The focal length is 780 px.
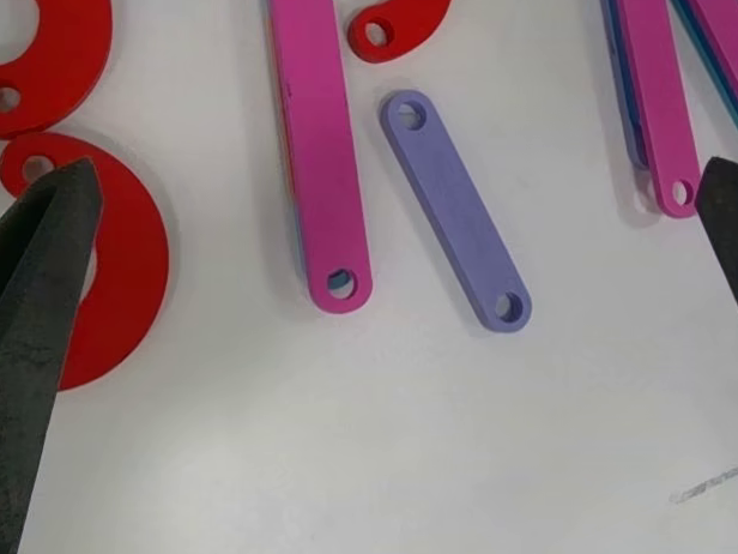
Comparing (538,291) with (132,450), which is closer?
(132,450)

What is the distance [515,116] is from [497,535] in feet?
0.465

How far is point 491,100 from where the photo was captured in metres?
0.268

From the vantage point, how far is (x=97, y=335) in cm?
21.4

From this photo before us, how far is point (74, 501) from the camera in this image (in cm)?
21.7

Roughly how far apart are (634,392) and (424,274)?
9.2 centimetres

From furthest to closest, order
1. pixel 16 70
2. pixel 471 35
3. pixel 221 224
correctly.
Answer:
pixel 471 35
pixel 221 224
pixel 16 70

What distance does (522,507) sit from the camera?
10.46 inches

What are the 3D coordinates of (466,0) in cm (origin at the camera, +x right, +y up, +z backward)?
(3.4, 9.7, -26.6)

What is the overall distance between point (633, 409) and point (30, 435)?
0.235 m

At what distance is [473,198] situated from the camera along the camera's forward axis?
0.256m

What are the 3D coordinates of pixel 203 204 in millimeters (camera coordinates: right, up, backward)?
(-50, 22, -232)

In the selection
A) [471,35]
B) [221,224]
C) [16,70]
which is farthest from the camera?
[471,35]

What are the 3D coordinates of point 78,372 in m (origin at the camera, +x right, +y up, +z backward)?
(-0.080, -0.026, -0.212)

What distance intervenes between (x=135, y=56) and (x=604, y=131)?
0.551ft

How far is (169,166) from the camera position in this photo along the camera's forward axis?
0.229 metres

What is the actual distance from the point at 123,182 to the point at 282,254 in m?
0.053

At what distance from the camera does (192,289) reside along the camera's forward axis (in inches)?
9.06

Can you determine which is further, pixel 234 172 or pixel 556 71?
pixel 556 71

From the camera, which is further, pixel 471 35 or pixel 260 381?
pixel 471 35

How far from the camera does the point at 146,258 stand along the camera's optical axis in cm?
21.9

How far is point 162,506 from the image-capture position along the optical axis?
0.738 ft

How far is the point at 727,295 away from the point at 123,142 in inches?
8.98
